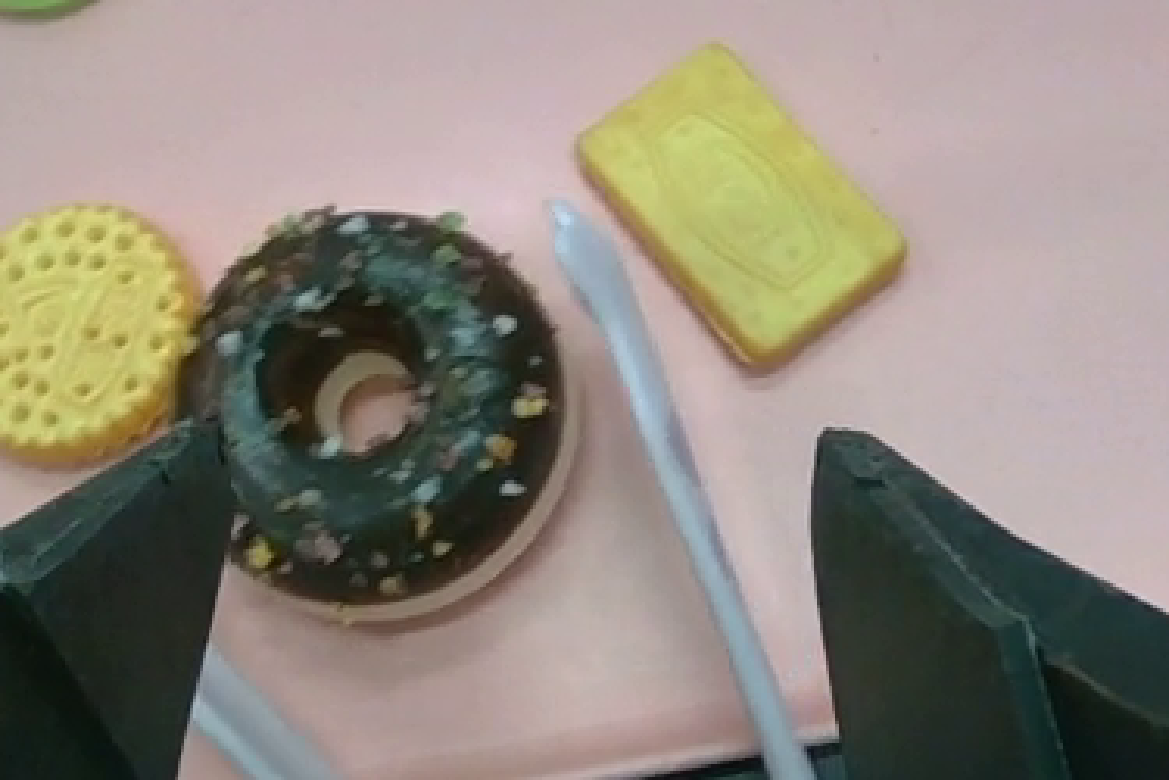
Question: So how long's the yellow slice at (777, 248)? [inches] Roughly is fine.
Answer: about 2 in

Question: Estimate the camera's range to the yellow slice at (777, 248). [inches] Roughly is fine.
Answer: about 9 in

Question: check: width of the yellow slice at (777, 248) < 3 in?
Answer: yes

